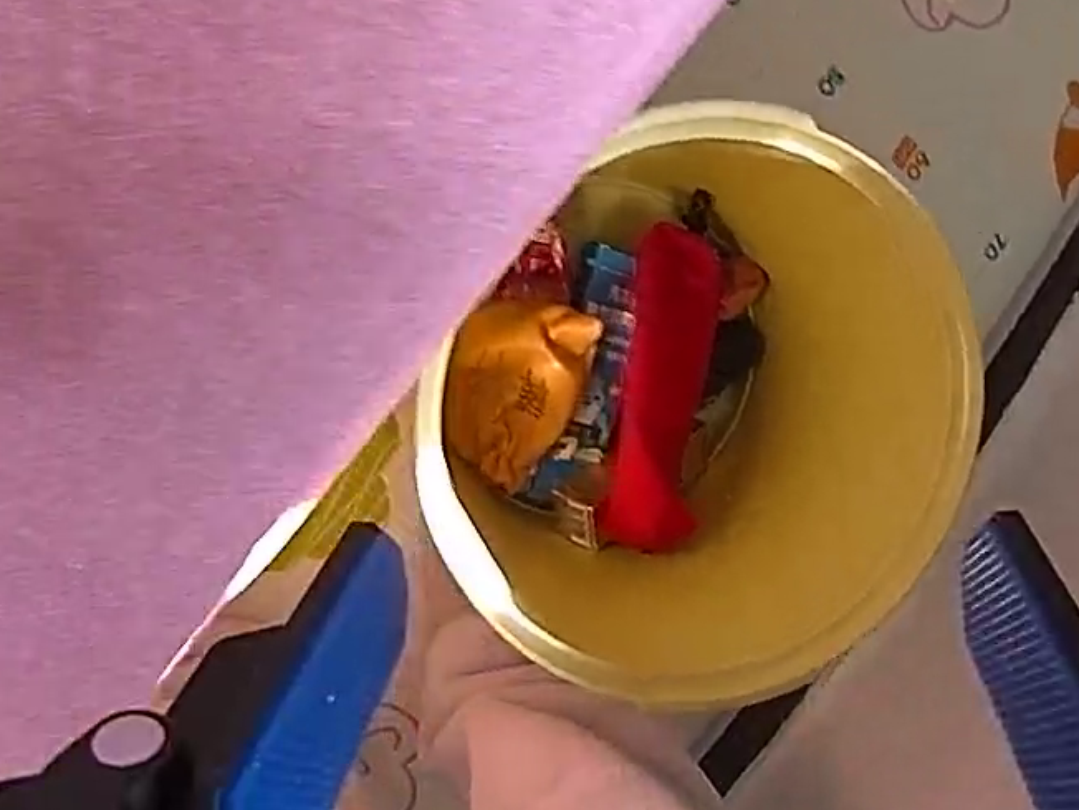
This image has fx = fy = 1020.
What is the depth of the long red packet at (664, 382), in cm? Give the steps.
Physical size ~ 20.8 cm
Endpoints: (640, 550), (688, 227)
Apparent size = sqrt((688 - 640)**2 + (550 - 227)**2) = 327 px
Depth = focal length * physical size / apparent size = 1020 * 20.8 / 327 = 64.9 cm
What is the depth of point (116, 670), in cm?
17.9
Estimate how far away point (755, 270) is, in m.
0.691
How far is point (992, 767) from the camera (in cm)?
55.5
